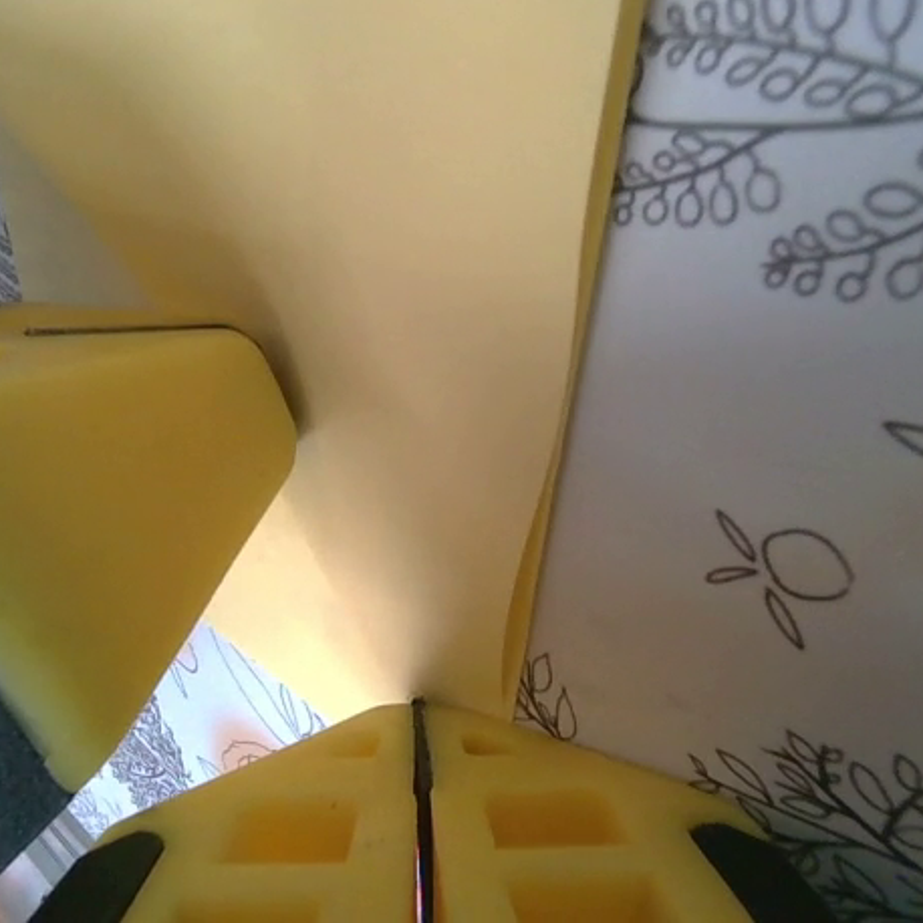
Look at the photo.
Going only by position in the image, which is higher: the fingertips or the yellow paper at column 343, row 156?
the yellow paper at column 343, row 156
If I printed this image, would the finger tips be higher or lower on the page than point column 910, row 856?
higher
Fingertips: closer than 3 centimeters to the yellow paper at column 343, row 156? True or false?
false
